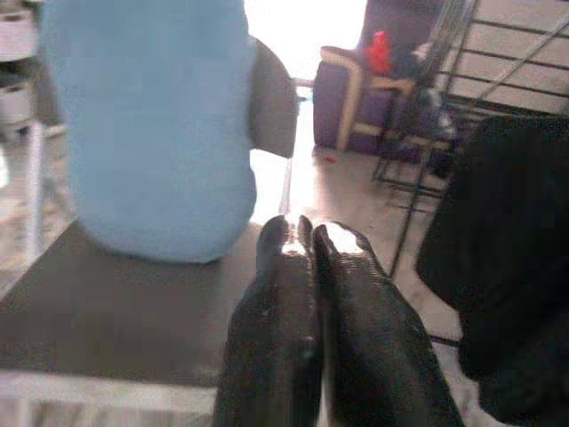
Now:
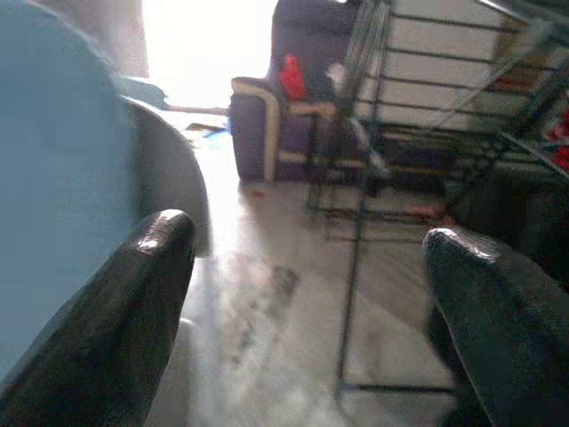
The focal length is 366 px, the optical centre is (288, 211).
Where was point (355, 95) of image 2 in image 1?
[435, 69]
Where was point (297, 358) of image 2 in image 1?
hidden
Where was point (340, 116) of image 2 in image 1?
[418, 88]
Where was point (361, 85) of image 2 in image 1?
[443, 59]
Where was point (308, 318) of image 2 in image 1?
hidden
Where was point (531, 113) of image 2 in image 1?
out of view
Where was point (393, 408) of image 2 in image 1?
hidden
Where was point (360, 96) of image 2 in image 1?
[440, 69]
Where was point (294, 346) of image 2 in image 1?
hidden
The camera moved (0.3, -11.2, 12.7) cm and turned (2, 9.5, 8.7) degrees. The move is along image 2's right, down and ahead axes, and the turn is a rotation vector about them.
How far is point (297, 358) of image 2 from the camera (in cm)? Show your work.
Match in image 1: hidden, so can't triangulate
Estimated depth ≈ 97.9 cm
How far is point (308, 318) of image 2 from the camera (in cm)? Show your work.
Match in image 1: hidden, so can't triangulate
Estimated depth ≈ 109.1 cm
